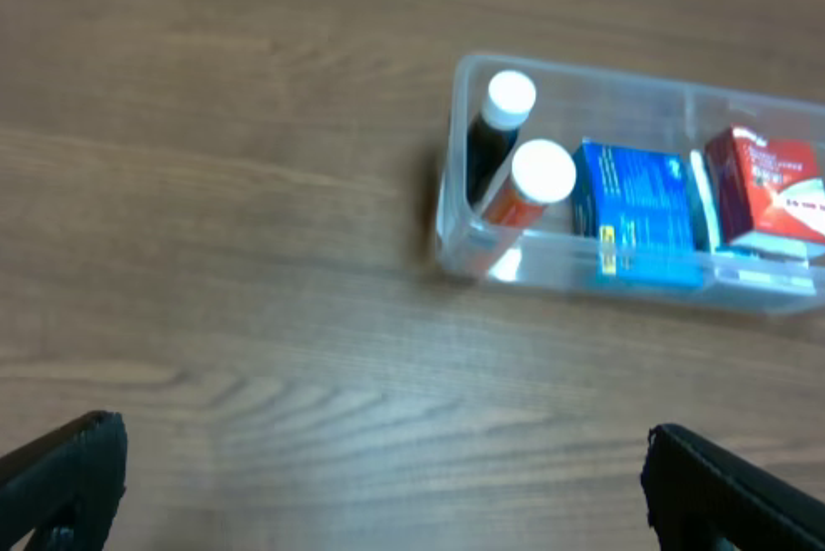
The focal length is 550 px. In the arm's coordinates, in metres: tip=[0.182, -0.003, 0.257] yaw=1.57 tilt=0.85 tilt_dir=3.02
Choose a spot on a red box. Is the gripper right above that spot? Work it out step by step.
Red box: pixel (777, 221)
Spot straight below the gripper: (320, 463)
Error right in the picture ≈ 0.296 m
Error up in the picture ≈ 0.153 m
Picture right, in the arm's axes = (cos(yaw), sin(yaw)) = (cos(1.57), sin(1.57)) = (0.001, 1.000)
Picture up, in the arm's axes = (-sin(yaw), cos(yaw)) = (-1.000, 0.001)
Move = error right × picture right + error up × picture up = 0.296 × (0.001, 1.000) + 0.153 × (-1.000, 0.001) = (-0.153, 0.296) m
Goal = tip + move = (0.182, -0.003) + (-0.153, 0.296) = (0.029, 0.293) m
Length of the move = √((-0.153)² + 0.296²) = 0.333 m
Lined up (within 0.02 m)? 0.333 ≥ 0.02, so no
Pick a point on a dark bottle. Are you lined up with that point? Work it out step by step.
Dark bottle: pixel (502, 116)
Spot straight below the gripper: (320, 463)
Error right in the picture ≈ 0.095 m
Error up in the picture ≈ 0.194 m
Picture right, in the arm's axes = (cos(yaw), sin(yaw)) = (cos(1.57), sin(1.57)) = (0.001, 1.000)
Picture up, in the arm's axes = (-sin(yaw), cos(yaw)) = (-1.000, 0.001)
Move = error right × picture right + error up × picture up = 0.095 × (0.001, 1.000) + 0.194 × (-1.000, 0.001) = (-0.194, 0.095) m
Goal = tip + move = (0.182, -0.003) + (-0.194, 0.095) = (-0.012, 0.092) m
Length of the move = √((-0.194)² + 0.095²) = 0.216 m
Lined up (within 0.02 m)? 0.216 ≥ 0.02, so no
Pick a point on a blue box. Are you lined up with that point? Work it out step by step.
Blue box: pixel (628, 196)
Spot straight below the gripper: (320, 463)
Error right in the picture ≈ 0.217 m
Error up in the picture ≈ 0.186 m
Picture right, in the arm's axes = (cos(yaw), sin(yaw)) = (cos(1.57), sin(1.57)) = (0.001, 1.000)
Picture up, in the arm's axes = (-sin(yaw), cos(yaw)) = (-1.000, 0.001)
Move = error right × picture right + error up × picture up = 0.217 × (0.001, 1.000) + 0.186 × (-1.000, 0.001) = (-0.186, 0.217) m
Goal = tip + move = (0.182, -0.003) + (-0.186, 0.217) = (-0.004, 0.214) m
Length of the move = √((-0.186)² + 0.217²) = 0.286 m
Lined up (within 0.02 m)? 0.286 ≥ 0.02, so no
